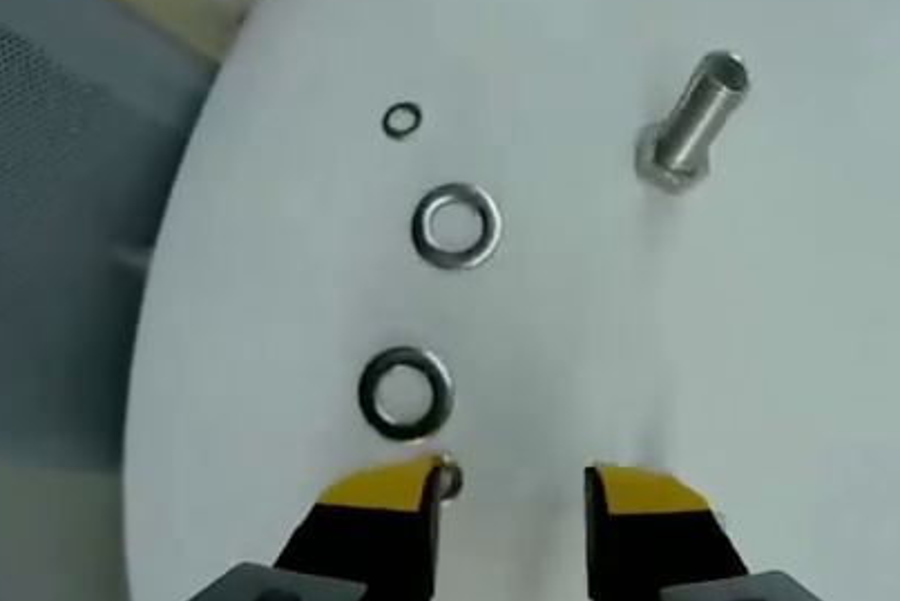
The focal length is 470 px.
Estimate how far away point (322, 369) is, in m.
0.172
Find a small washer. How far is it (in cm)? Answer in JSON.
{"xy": [414, 358], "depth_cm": 17.2}
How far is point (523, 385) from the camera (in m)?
0.169
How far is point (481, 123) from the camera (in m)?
0.200
